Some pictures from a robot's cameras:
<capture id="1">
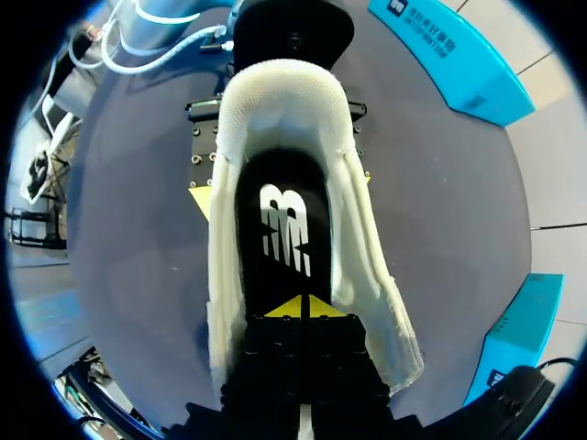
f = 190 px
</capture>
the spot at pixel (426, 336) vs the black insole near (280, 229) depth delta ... 0.059 m
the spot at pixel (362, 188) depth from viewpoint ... 0.077 m
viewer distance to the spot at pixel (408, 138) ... 0.186 m
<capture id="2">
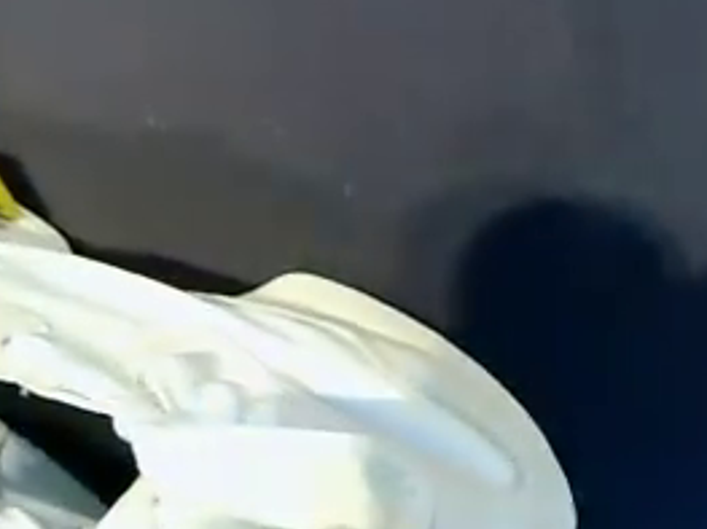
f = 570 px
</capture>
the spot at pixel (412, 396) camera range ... 0.127 m
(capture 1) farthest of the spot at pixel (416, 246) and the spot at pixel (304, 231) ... the spot at pixel (416, 246)
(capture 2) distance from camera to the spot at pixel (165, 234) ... 0.202 m
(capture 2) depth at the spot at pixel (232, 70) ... 0.199 m
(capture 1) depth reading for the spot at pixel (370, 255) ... 0.081 m
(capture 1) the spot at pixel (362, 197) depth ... 0.078 m
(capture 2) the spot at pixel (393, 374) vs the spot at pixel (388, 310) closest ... the spot at pixel (393, 374)
